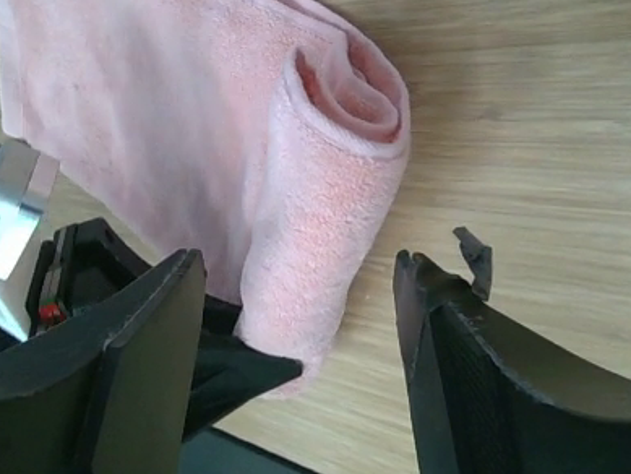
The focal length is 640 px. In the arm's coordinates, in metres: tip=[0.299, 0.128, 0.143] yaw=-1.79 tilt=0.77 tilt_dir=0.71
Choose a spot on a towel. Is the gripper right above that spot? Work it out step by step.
Towel: at (229, 116)
Going straight down, the gripper lands at: (512, 113)
Offset right in the image ≈ -0.138 m
Offset up in the image ≈ -0.028 m
Image right, in the arm's axes = (cos(yaw), sin(yaw)) = (cos(-1.79), sin(-1.79)) = (-0.217, -0.976)
Image up, in the arm's axes = (-sin(yaw), cos(yaw)) = (0.976, -0.217)
Move = offset right · image right + offset up · image up = -0.138 · (-0.217, -0.976) + (-0.028) · (0.976, -0.217) = (0.003, 0.141) m
New position = tip + move = (0.299, 0.128) + (0.003, 0.141) = (0.302, 0.269) m
Distance to move = √(0.003² + 0.141²) = 0.141 m
Lined up (within 0.02 m)? 0.141 ≥ 0.02, so no
